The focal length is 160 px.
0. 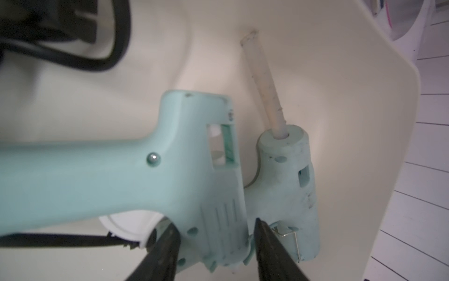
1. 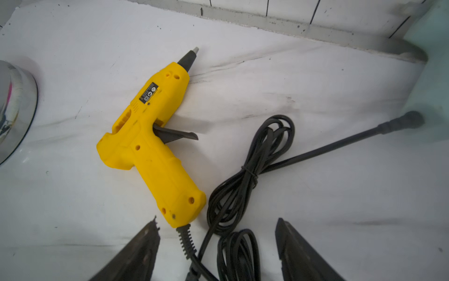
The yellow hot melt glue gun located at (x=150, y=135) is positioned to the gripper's left.
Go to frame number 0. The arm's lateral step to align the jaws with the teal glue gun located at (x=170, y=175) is 24 millimeters to the left.
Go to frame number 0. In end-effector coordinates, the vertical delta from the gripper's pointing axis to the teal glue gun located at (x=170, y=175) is 41 millimeters up.
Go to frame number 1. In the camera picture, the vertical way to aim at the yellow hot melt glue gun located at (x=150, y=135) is up.
